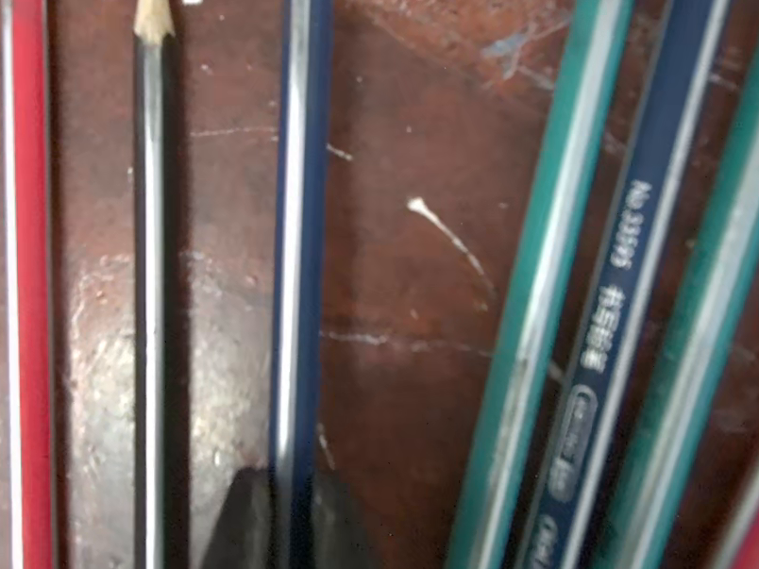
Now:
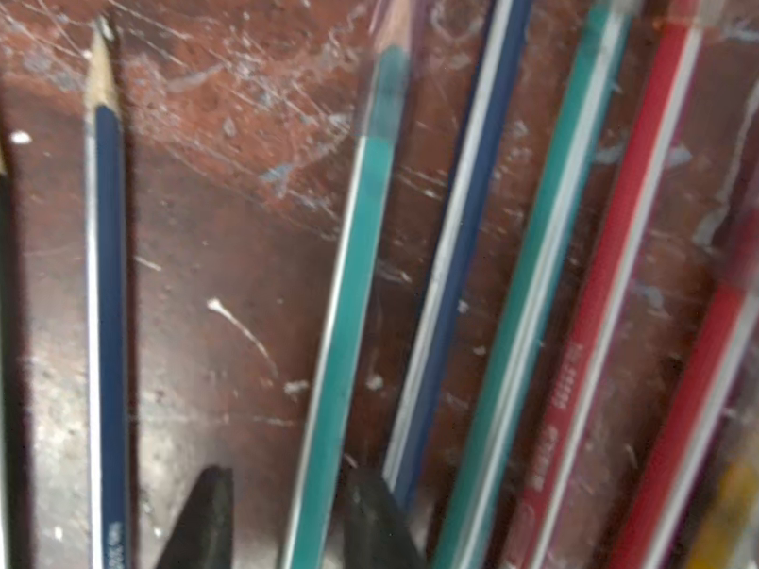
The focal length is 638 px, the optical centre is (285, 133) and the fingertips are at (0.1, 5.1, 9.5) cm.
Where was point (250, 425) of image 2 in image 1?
[456, 356]
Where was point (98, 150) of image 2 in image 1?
out of view
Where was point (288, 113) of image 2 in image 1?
out of view
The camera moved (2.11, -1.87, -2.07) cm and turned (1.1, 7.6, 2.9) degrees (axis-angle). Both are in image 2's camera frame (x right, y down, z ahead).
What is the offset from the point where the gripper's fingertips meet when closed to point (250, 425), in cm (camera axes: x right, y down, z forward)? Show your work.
Same point in image 1: (456, 356)
Lens distortion: small
With the camera's turn undone = (456, 356) rotated by (-1.1, -7.6, -2.9) degrees = (380, 357)
Shift in x = 380 - 250 = 130 px
Pixels from centre = 380 - 285 = 95 px
Depth = (focal length × move right - pixels from centre × move ahead) / shift = (638 × 2.11 - 95 × (-2.07)) / 130 = (1346.18 - (-196.65)) / 130 = 1542.83 / 130 = 11.9 cm
Right of the camera ≈ -0.6 cm
Down from the camera ≈ 5.1 cm
From the fingertips = (right, down, depth) - fingertips = (-0.6, 5.1, 11.9) - (0.1, 5.1, 9.5) = (-0.7, 0.0, 2.4) cm
If I closed now, would that point be between the fingertips? no
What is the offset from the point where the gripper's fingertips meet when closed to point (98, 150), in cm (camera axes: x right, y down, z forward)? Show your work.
Same point in image 1: out of view, so can't triangulate
Estimated depth ≈ 11.7 cm
Right of the camera = (x - centre x) × depth / focal length = (98 - 285) × 11.7 / 638 = -3.4 cm
Down from the camera = (y - centre y) × depth / focal length = (150 - 133) × 11.7 / 638 = 0.3 cm
From the fingertips = (right, down, depth) - fingertips = (-3.4, 0.3, 11.7) - (0.1, 5.1, 9.5) = (-3.5, -4.8, 2.2) cm
If I closed now, would that point be between the fingertips? no
